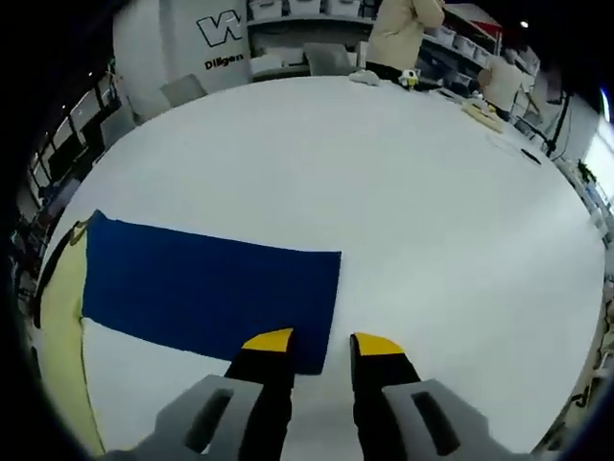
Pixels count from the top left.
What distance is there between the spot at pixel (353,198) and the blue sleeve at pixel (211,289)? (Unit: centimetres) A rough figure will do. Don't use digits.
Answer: Fifteen centimetres
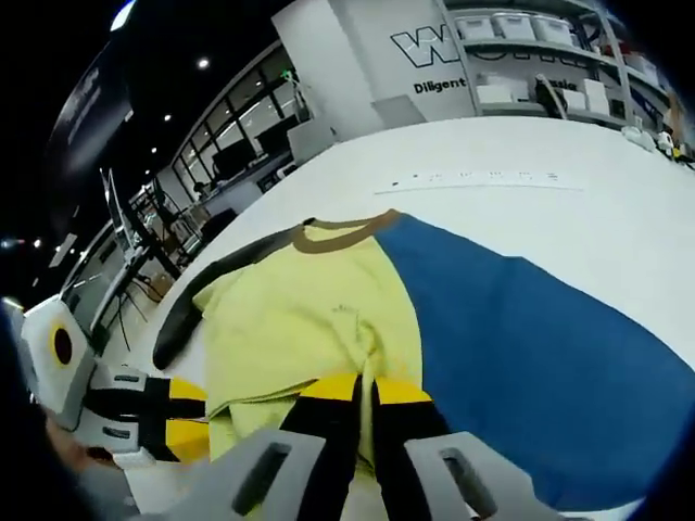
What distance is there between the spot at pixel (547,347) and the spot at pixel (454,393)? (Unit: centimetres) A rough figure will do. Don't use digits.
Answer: Six centimetres
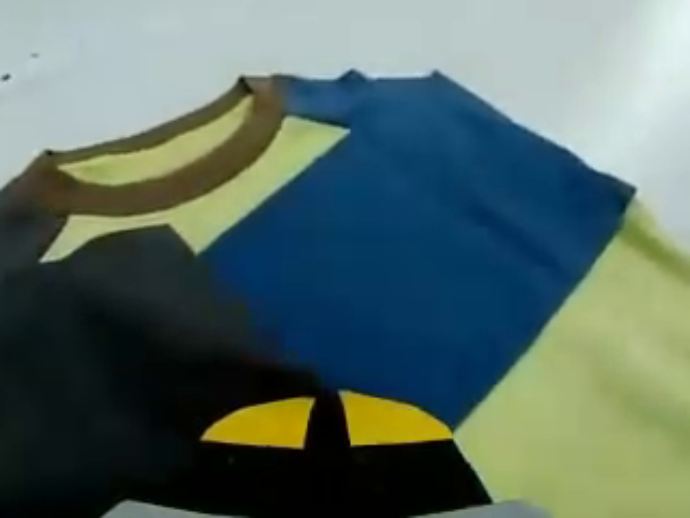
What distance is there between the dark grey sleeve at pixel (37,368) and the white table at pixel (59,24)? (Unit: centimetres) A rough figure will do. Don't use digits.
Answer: Thirty-three centimetres
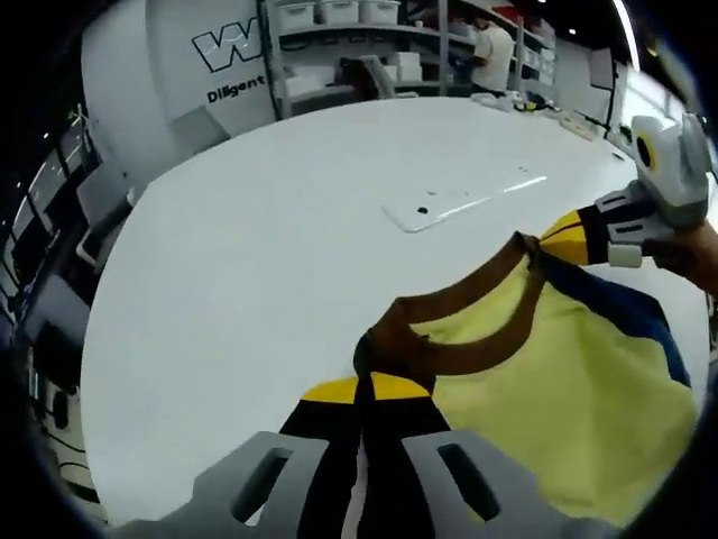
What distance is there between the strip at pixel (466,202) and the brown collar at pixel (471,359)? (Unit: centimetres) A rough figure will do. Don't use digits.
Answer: Seventeen centimetres
